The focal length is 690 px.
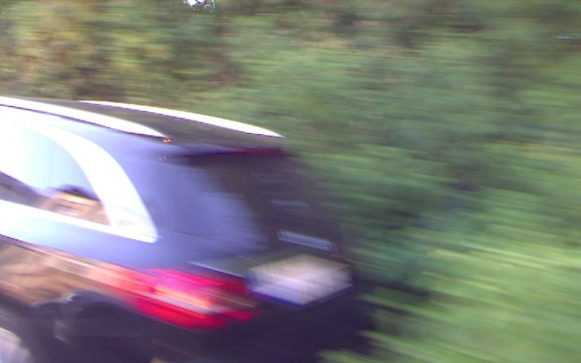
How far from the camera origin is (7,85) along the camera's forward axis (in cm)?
788

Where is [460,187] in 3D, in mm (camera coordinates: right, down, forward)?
(1073, 38, 4327)

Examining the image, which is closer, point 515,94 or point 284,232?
point 284,232

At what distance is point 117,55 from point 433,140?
258 centimetres

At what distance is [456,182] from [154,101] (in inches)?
111

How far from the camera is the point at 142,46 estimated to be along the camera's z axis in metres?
5.85

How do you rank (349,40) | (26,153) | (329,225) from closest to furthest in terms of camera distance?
(26,153) < (329,225) < (349,40)

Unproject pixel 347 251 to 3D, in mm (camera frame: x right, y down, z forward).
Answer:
(315, 365, 3772)

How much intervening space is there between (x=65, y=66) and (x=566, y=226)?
15.0 feet

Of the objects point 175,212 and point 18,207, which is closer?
point 175,212

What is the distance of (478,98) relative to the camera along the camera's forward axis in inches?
154

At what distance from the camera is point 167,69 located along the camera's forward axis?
6.18m

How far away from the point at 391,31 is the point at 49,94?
12.3 feet

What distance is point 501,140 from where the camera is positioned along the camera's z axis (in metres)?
4.13

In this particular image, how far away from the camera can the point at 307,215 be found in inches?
138

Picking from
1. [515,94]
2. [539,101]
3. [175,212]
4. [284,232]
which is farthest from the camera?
[515,94]

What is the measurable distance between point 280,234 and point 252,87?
3.30m

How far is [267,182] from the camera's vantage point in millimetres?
3152

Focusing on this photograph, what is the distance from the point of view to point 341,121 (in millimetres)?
4435

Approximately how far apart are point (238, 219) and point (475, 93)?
182 centimetres

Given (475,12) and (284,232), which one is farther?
(475,12)

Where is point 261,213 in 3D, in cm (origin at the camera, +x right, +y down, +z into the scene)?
(-12, 13, 293)

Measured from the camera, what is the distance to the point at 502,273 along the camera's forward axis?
3152 mm
